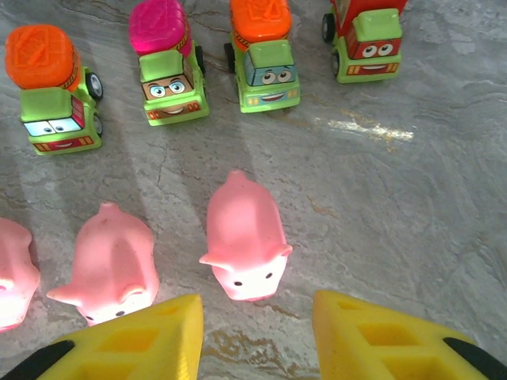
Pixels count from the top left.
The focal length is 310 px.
1. Please estimate how far the pink pig toy @ (x=249, y=249) lies ahead of the gripper tips along its pointing axis. Tell me briefly.
Roughly 0.8 inches.
2. what's the in-plane offset to the pink pig toy @ (x=249, y=249) from the tool tip's line
Tell me briefly.
About 0.1 inches left and 0.2 inches up.
